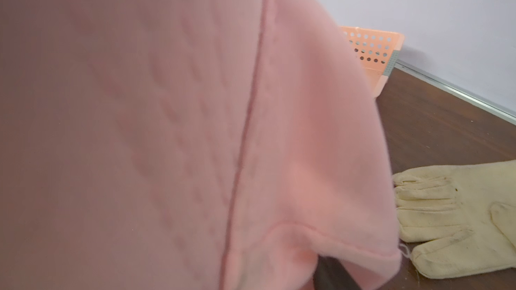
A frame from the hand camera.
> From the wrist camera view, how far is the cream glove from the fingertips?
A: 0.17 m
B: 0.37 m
B
